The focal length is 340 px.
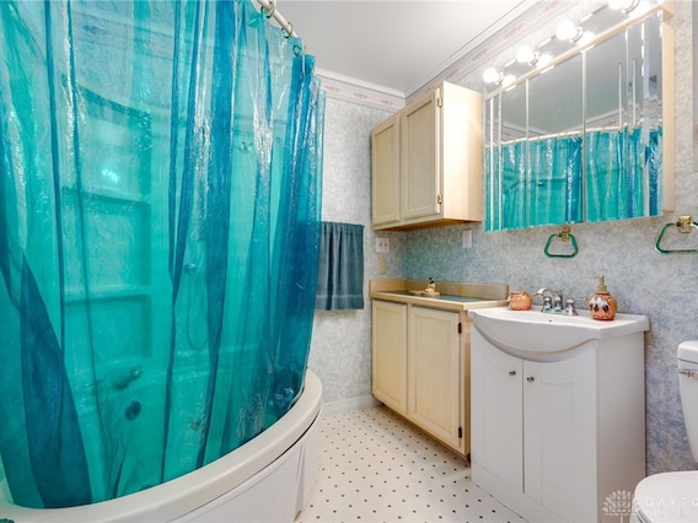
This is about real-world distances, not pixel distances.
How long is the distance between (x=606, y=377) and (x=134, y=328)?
158 cm

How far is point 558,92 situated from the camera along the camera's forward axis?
1.69 metres

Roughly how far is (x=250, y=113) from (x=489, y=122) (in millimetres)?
1558

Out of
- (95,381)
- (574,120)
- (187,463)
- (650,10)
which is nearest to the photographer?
(95,381)

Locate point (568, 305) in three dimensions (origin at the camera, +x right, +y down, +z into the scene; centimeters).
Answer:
(104, 21, 160)

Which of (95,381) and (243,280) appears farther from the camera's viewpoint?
(243,280)

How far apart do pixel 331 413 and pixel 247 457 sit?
162 cm

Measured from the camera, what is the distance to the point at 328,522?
1.43 metres

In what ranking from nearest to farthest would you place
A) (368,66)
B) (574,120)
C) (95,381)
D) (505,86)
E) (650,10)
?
1. (95,381)
2. (650,10)
3. (574,120)
4. (505,86)
5. (368,66)

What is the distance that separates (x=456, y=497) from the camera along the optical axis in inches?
62.3

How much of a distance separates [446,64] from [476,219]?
1140 millimetres

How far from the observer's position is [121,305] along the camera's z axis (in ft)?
2.87

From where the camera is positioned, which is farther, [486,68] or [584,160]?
[486,68]

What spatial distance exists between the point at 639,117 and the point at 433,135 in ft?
3.20

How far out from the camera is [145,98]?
91 centimetres

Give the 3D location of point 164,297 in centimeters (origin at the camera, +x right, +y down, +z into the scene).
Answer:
(-52, 10, 94)

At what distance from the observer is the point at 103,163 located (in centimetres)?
85

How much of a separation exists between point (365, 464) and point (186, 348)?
1372 mm

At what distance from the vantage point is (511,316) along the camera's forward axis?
1602mm

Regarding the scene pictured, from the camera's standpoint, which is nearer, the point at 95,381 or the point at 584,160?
the point at 95,381

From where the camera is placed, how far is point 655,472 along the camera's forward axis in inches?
53.0

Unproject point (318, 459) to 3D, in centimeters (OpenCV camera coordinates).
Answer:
(-16, 107, 181)

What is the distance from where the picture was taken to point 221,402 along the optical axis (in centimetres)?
107
